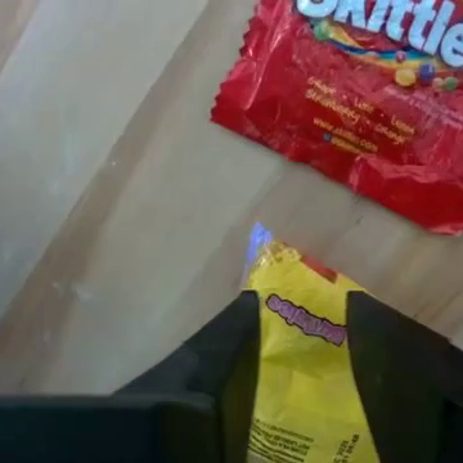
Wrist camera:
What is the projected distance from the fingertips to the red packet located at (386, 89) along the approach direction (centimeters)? 2.5
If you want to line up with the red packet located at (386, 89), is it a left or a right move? right
